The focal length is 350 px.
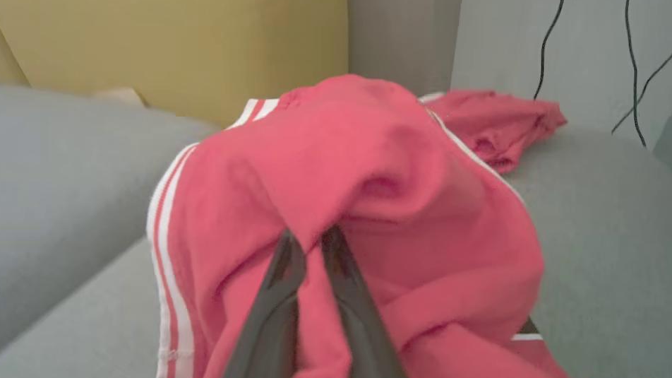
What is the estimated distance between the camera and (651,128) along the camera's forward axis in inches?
32.96

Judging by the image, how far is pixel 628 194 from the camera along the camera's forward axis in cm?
40.0

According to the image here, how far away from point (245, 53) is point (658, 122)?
3.063 feet

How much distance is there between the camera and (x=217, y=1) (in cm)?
58.8

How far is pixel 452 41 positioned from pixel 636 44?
1.265 ft

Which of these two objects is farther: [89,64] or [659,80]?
[89,64]

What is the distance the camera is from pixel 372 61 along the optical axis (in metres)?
0.82

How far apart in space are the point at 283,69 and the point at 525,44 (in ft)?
2.04

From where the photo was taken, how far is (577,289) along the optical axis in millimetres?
283

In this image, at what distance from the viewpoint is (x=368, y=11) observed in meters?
0.76

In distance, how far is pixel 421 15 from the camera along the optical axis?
72.2 cm

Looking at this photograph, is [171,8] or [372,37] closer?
[171,8]

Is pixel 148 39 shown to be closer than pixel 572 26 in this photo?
Yes

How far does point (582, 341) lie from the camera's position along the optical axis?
9.54 inches

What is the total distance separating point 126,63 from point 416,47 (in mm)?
664

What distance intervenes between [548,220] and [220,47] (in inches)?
22.62

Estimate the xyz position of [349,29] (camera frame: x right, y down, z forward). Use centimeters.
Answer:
(3.0, -36.2, 79.9)

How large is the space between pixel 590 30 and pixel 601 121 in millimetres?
221

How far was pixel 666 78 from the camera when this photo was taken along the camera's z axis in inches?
30.50

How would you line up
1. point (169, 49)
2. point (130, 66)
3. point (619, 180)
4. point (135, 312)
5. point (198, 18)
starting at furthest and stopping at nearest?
1. point (130, 66)
2. point (169, 49)
3. point (198, 18)
4. point (619, 180)
5. point (135, 312)

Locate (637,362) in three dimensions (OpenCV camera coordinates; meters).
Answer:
(0.205, 0.117, 0.232)

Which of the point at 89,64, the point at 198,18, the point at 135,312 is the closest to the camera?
the point at 135,312

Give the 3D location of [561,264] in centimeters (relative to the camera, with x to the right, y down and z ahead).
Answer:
(19.5, 6.6, 30.5)
